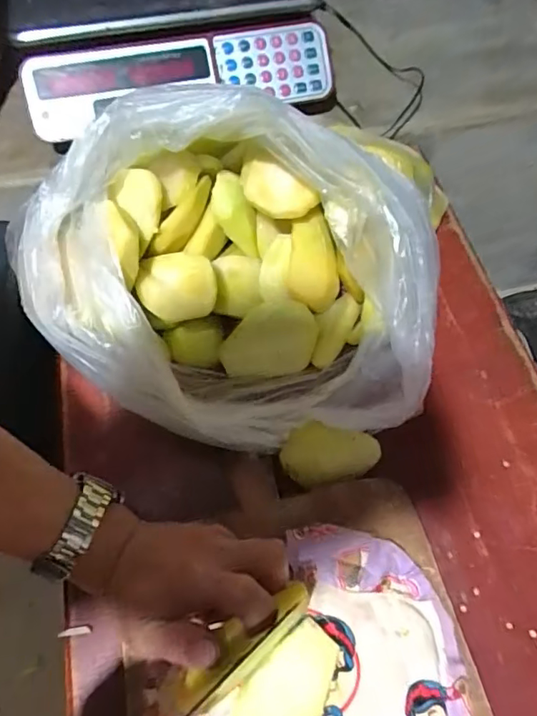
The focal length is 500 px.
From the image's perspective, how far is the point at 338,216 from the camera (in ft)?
1.289

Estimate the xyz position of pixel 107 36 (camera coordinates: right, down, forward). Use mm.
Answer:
(-176, -352, 533)

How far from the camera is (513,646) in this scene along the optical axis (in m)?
0.388

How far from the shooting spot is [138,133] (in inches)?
15.67

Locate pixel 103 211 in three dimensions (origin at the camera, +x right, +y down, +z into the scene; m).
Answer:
(-0.138, -0.124, 0.417)

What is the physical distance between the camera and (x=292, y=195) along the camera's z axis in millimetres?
431

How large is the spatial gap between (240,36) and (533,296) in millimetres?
733

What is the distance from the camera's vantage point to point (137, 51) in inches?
21.33

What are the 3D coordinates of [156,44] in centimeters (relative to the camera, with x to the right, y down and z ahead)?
(-12.4, -34.8, 54.0)

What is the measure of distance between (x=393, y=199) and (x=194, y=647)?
32.0cm

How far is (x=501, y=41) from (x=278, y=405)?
0.644m

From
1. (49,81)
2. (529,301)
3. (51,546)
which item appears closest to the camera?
(51,546)

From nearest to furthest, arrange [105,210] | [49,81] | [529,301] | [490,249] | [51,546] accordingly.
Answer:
[51,546] < [105,210] < [49,81] < [490,249] < [529,301]

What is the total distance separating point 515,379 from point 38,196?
45.3 cm

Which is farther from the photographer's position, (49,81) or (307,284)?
(49,81)

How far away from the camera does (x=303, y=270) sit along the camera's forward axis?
0.463 meters

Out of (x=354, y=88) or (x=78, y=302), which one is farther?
(x=354, y=88)

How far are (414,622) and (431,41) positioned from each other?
2.441ft

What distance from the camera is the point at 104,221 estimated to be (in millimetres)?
412

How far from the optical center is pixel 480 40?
70.2 cm

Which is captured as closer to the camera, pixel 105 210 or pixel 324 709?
pixel 324 709

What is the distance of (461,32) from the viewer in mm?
710

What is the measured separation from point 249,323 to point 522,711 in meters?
0.360
